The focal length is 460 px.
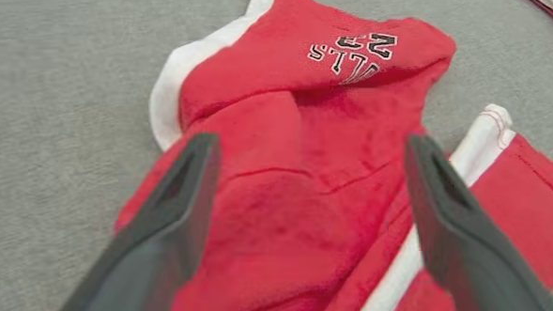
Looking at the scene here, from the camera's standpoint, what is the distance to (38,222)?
0.617 feet

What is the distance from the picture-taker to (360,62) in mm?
246

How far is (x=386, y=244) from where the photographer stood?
0.197 meters

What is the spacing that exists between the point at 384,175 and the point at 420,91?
0.240 ft

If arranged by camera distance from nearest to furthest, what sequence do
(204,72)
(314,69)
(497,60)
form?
1. (204,72)
2. (314,69)
3. (497,60)

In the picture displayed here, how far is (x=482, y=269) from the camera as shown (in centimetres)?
7.1

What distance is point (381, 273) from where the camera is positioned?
0.603ft

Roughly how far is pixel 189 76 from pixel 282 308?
10.4 centimetres

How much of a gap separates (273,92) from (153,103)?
0.054 m

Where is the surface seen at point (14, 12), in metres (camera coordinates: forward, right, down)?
(0.257, -0.147, -0.080)

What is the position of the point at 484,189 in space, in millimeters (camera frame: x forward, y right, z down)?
(237, 110, 18)

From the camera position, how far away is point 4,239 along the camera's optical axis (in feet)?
0.595

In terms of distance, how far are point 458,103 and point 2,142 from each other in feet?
0.852

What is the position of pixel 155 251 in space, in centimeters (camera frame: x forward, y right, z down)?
(7.8, -2.0, 1.6)

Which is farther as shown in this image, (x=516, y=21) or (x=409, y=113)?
(x=516, y=21)

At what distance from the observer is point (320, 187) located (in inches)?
8.30

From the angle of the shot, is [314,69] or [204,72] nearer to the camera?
[204,72]

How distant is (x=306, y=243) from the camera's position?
173mm

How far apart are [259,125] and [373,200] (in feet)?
0.248

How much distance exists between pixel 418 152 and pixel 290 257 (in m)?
0.085

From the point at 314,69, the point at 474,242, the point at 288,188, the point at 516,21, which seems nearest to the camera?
the point at 474,242

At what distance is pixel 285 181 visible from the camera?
0.163m
